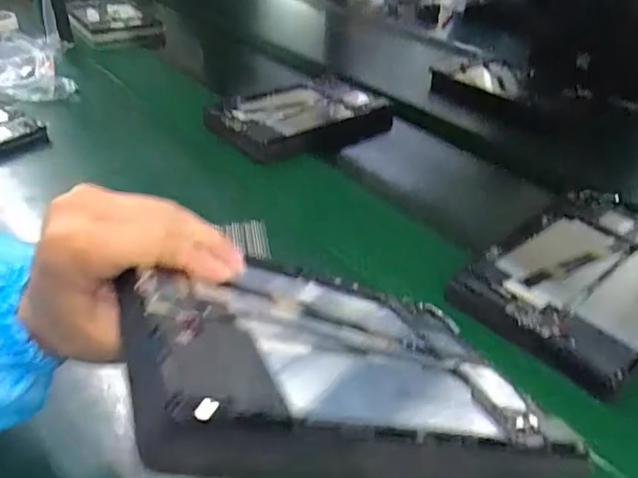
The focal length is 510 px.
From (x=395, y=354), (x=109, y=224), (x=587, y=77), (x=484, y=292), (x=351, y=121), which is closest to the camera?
(x=109, y=224)

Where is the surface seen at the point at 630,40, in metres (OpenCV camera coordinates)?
(0.548, -0.351, 0.908)

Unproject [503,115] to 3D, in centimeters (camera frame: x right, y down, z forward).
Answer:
(29.8, -19.9, 82.8)

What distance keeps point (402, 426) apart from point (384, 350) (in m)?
0.078

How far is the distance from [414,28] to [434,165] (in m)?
0.716

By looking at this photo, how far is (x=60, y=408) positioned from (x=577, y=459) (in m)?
0.334

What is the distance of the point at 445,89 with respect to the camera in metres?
0.880

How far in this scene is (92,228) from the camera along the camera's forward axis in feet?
0.728

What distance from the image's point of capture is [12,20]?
44.15 inches

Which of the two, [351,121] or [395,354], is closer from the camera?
[395,354]

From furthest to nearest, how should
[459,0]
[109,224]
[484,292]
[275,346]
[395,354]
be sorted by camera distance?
[459,0] > [484,292] > [395,354] > [275,346] > [109,224]

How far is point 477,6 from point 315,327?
145.0cm

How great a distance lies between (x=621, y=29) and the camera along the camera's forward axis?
911 millimetres

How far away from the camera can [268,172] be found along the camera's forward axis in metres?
0.732

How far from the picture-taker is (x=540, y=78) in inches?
37.23

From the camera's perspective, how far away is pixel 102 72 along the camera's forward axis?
3.129 ft

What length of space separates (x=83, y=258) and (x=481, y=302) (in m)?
0.328

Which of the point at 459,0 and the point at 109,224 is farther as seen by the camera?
the point at 459,0

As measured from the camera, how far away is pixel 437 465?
21.6 cm

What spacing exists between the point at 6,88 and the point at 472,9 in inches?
47.64

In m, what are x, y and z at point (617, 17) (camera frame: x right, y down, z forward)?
(0.527, -0.392, 0.911)

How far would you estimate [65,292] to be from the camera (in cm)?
22.2

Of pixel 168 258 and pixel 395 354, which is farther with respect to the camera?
pixel 395 354
